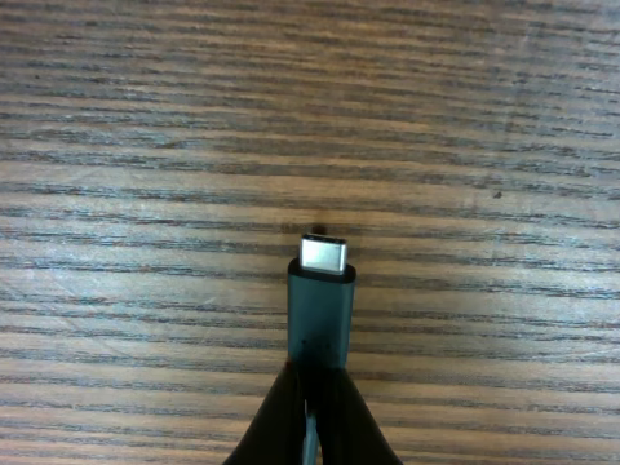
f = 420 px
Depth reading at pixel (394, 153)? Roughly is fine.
About 7 centimetres.

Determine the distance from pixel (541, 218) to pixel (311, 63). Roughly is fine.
Somewhere around 5 centimetres.

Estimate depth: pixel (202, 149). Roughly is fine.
About 7 centimetres.

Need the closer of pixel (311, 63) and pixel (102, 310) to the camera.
Pixel (311, 63) is nearer the lens.

